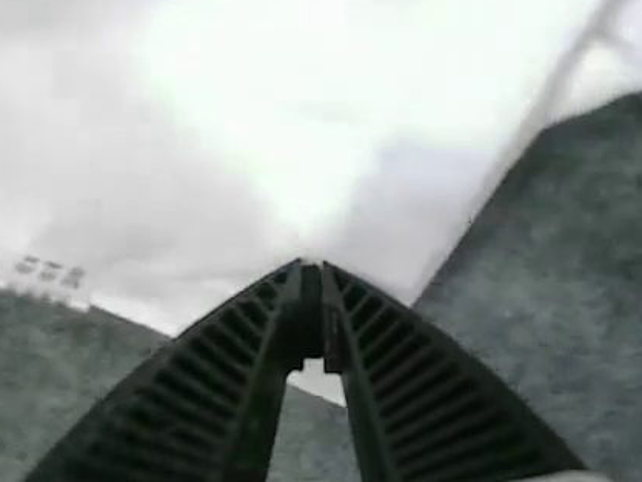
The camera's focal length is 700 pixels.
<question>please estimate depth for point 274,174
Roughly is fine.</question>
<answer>14 centimeters</answer>
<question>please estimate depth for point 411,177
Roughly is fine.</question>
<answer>14 centimeters</answer>
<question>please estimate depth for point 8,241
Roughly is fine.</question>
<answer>15 centimeters</answer>
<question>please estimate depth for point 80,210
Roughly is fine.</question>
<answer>14 centimeters</answer>
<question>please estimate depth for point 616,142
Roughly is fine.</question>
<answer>13 centimeters</answer>
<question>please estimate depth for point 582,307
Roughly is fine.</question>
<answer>15 centimeters</answer>
